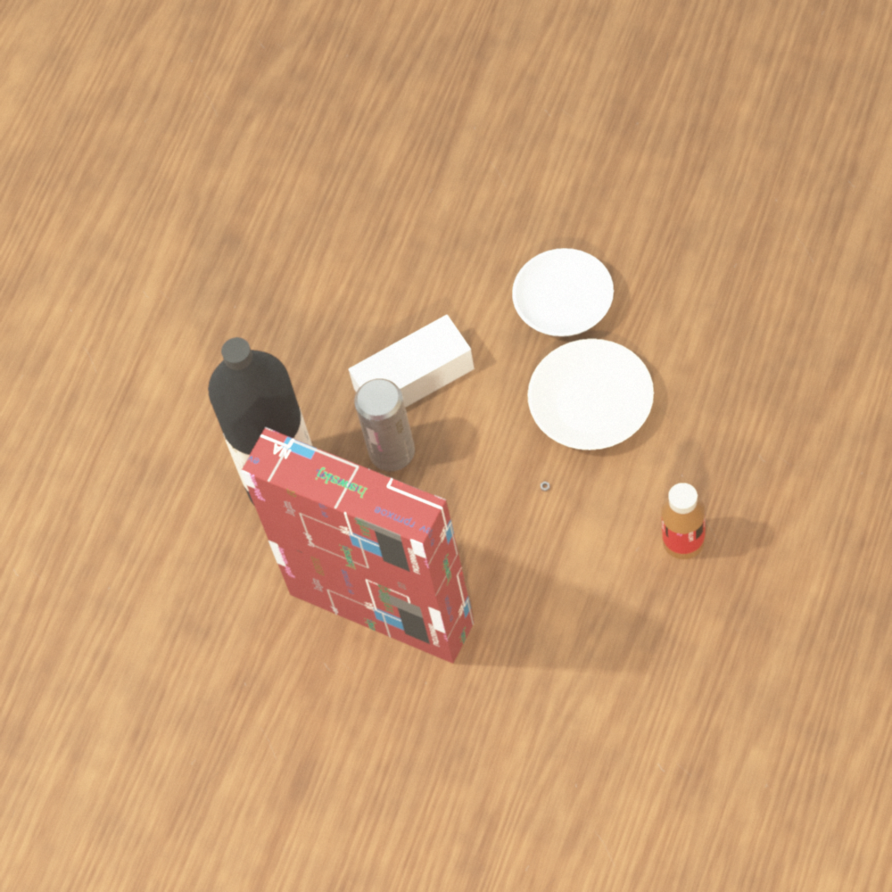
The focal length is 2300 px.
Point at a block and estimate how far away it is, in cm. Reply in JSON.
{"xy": [419, 361], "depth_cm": 265.0}
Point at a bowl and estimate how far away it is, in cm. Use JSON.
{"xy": [563, 292], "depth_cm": 272.4}
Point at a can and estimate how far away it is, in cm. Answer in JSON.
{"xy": [384, 424], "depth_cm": 253.6}
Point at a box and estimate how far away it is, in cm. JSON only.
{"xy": [361, 544], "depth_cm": 232.9}
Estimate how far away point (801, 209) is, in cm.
274.8
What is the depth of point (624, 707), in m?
2.485
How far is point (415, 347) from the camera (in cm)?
266.0
